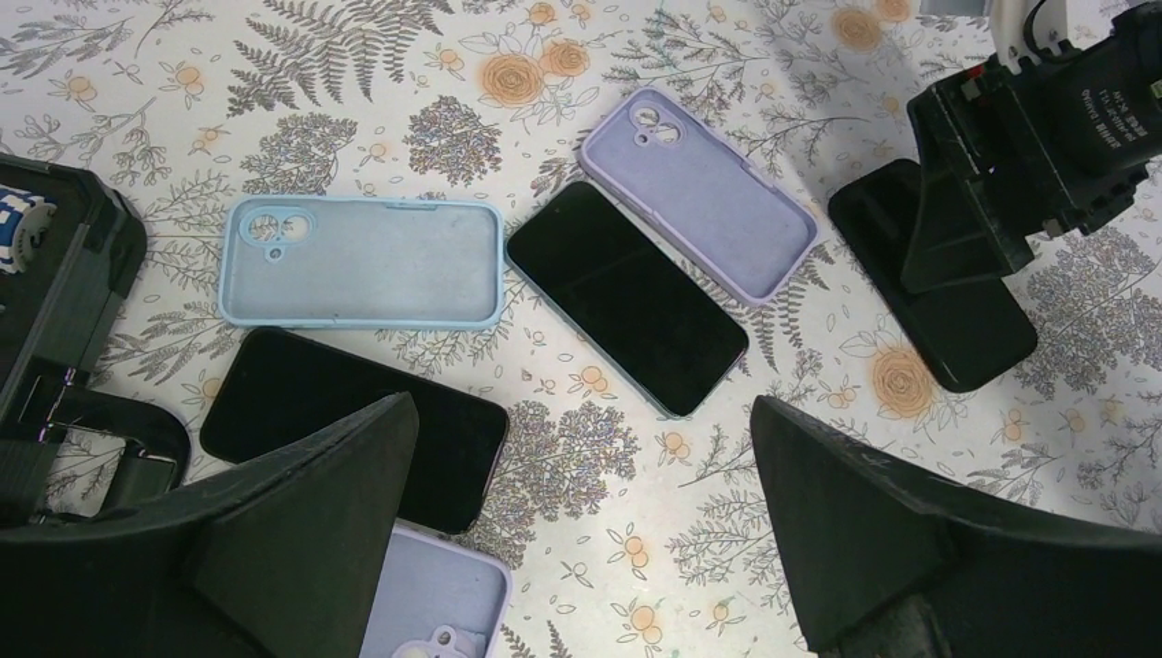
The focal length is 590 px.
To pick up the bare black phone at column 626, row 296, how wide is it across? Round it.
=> 7 cm.
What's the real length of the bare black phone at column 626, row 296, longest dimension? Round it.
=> 14 cm.
